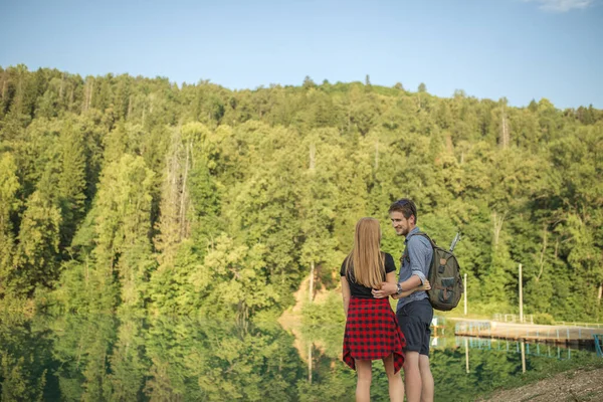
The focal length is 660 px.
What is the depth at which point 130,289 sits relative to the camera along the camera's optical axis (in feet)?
153

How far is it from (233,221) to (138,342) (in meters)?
15.3

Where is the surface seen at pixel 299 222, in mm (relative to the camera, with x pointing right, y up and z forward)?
(-100, -1438, 44188)

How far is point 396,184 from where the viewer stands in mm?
51500

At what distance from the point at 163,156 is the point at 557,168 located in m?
32.3

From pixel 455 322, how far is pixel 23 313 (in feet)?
90.3

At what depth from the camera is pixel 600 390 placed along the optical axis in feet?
26.0

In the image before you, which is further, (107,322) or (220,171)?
(220,171)

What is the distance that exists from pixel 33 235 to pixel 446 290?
43521 mm

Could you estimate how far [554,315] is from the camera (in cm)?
4234

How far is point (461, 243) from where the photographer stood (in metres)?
47.5

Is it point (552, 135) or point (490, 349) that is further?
point (552, 135)

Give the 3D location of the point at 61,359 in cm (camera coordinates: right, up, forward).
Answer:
(-916, -605, 2538)

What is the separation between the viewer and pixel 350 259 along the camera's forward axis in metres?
5.95

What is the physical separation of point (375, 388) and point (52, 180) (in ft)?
136

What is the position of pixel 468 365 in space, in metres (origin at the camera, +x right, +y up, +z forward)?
(5.84, -5.73, 23.17)

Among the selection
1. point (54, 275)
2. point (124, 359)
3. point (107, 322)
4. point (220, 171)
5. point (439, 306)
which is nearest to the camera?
point (439, 306)

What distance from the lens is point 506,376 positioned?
18797mm

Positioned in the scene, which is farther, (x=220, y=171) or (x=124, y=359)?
(x=220, y=171)

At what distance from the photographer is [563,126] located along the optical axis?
77625 mm

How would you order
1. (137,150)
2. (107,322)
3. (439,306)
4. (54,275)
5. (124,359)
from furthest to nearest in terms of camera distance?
(137,150)
(54,275)
(107,322)
(124,359)
(439,306)

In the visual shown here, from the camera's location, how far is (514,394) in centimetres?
1081

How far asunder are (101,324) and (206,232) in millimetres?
12032
